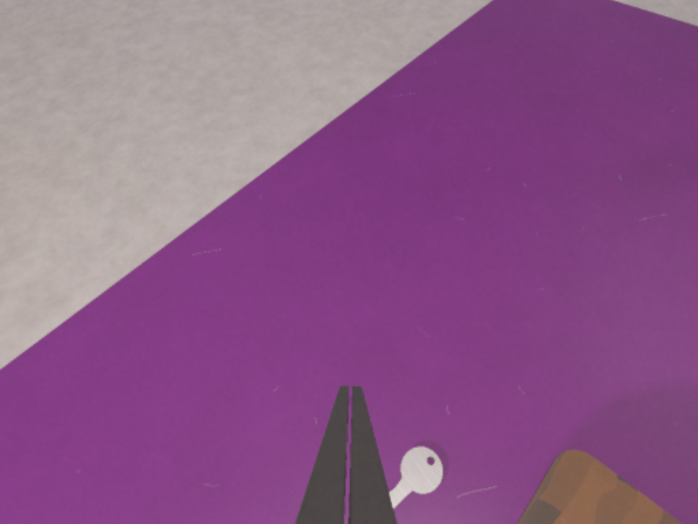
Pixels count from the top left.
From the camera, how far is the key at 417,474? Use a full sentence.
In camera coordinates, the key at 417,474 has a depth of 21.4 cm.
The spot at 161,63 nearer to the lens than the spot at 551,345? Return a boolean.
False
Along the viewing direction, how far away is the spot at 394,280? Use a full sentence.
The spot at 394,280 appears at a camera distance of 27.5 cm.
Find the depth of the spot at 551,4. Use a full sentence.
The distance between the camera and the spot at 551,4 comes out to 43.4 cm.
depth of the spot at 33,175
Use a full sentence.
In this image, the depth of the spot at 33,175 is roughly 146.3 cm.
